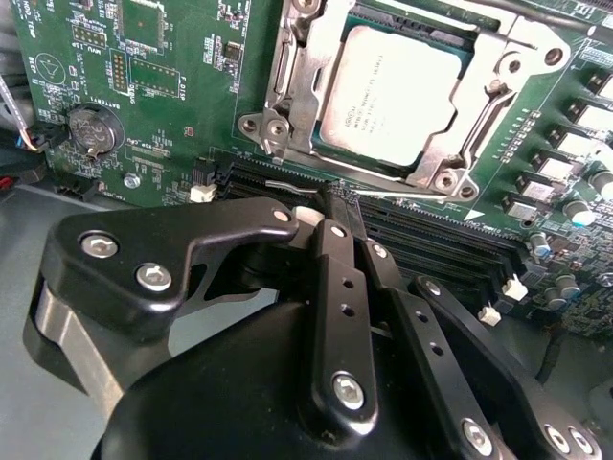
[request] Identify the one closer to the camera: the spot at x=116, y=293 or the spot at x=123, y=28.
[reply] spot at x=116, y=293
[request] Let me know the depth of the spot at x=361, y=275. (in cm) Leave out the unit.
[reply] 10.0
[request] The spot at x=577, y=120 to the spot at x=361, y=275, how far? (in cm) Leave out the unit.
[reply] 9.6
[request] Of the two, the spot at x=577, y=120 and the spot at x=342, y=325, which one is farther back?
[reply] spot at x=577, y=120
